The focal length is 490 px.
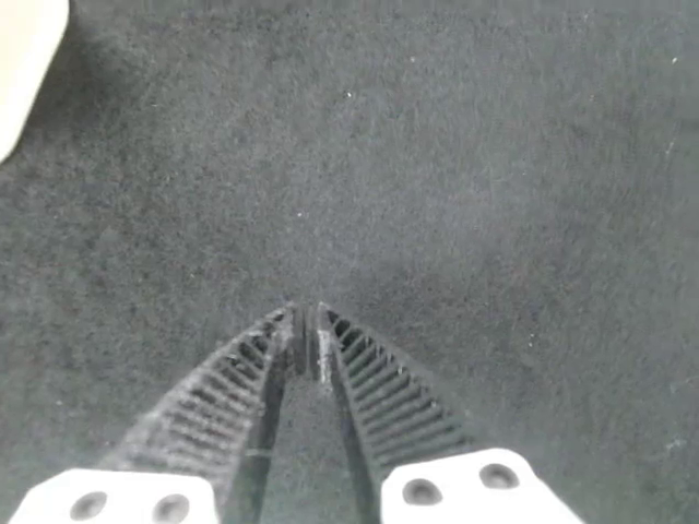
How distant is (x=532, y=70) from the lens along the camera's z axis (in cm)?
17.4

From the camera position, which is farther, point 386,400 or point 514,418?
point 514,418

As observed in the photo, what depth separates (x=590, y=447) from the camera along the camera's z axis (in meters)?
0.18

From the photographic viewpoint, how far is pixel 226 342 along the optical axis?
0.520 feet

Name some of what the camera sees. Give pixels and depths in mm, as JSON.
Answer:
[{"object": "basket", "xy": [21, 67], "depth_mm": 143}]

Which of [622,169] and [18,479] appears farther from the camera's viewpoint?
[622,169]

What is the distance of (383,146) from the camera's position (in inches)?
6.55

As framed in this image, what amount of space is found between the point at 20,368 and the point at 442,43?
0.560 ft

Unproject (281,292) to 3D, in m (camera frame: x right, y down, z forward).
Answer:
(-0.020, 0.012, 0.161)

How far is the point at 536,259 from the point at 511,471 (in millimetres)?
110

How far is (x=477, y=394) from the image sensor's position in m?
0.17

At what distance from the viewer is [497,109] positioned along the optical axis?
17.2cm

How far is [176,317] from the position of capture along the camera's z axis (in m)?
0.16

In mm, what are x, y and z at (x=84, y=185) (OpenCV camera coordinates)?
(-80, -22, 154)

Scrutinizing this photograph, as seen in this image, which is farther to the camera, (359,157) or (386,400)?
(359,157)

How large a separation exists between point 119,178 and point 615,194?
0.555 feet

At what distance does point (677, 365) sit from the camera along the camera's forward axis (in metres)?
0.18

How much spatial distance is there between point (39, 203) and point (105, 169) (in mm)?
22
